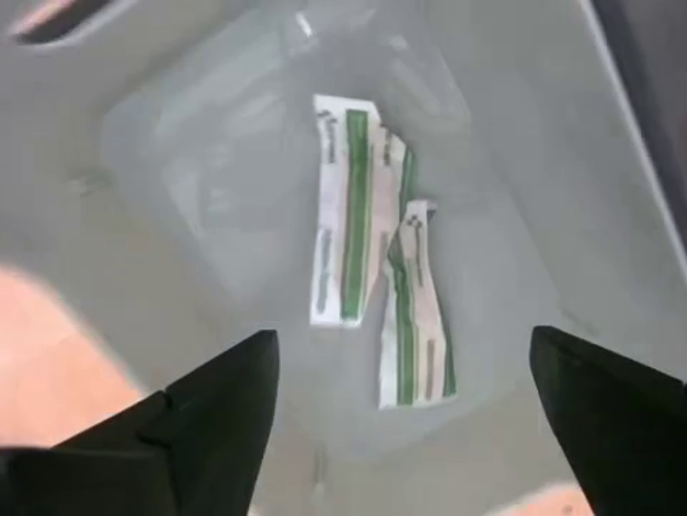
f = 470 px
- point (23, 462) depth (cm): 3.8
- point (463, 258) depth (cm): 17.8
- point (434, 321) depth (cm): 18.4
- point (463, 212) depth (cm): 17.2
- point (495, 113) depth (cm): 15.7
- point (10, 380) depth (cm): 19.3
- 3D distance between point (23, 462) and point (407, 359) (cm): 16.0
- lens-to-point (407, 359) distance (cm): 18.7
